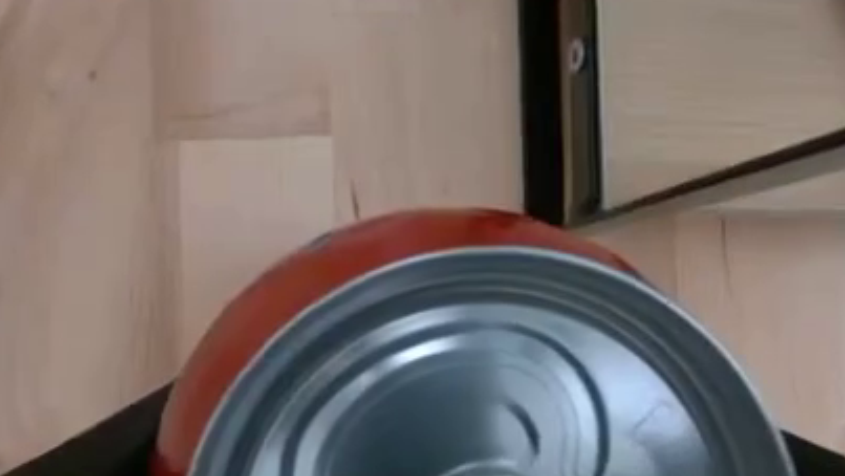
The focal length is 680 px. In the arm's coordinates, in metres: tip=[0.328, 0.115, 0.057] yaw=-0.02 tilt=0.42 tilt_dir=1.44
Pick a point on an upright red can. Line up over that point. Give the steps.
Upright red can: pixel (474, 464)
Where the gripper would land: (425, 400)
Error right in the picture ≈ -0.002 m
Error up in the picture ≈ -0.002 m
Picture right, in the arm's axes = (cos(yaw), sin(yaw)) = (cos(-0.02), sin(-0.02)) = (1.000, -0.020)
Picture up, in the arm's axes = (-sin(yaw), cos(yaw)) = (0.020, 1.000)
Move = error right × picture right + error up × picture up = -0.002 × (1.000, -0.020) + (-0.002) × (0.020, 1.000) = (-0.002, -0.002) m
Goal = tip + move = (0.328, 0.115) + (-0.002, -0.002) = (0.326, 0.113) m
Distance to move = √((-0.002)² + (-0.002)²) = 0.003 m
Already lined up (within 0.02 m)? 0.003 < 0.02, so yes
